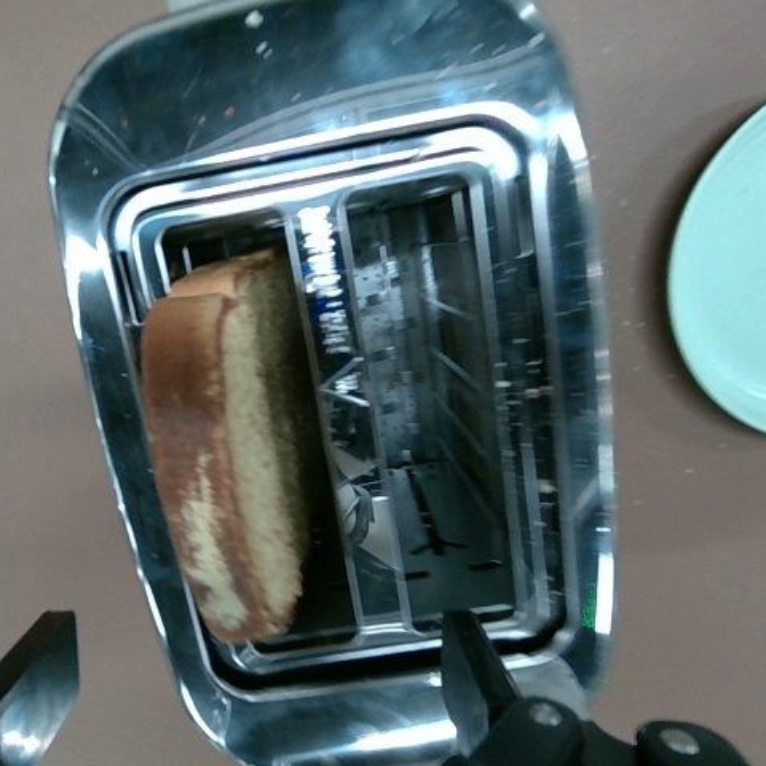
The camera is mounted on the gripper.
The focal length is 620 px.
In a left-right mirrored copy of the photo, which side of the slice at pixel (233, 426) is the toaster at pixel (388, 142) on, right or left? -> Left
Ignoring the half of the frame that the part of the plate at pixel (736, 275) is in, which half remains to look at, right or left? -> Left
A puck slides from the plate at pixel (736, 275) horizontally toward the left border of the image. Will it go over the image's central vertical line? -> Yes
If this photo were printed mirror-reversed across a two-page spread, which page would the slice at pixel (233, 426) be on, left or right? -> Right
If you crop this photo a little at a time from the top edge, which of the slice at pixel (233, 426) or the toaster at pixel (388, 142) gets cut off first? -> The toaster
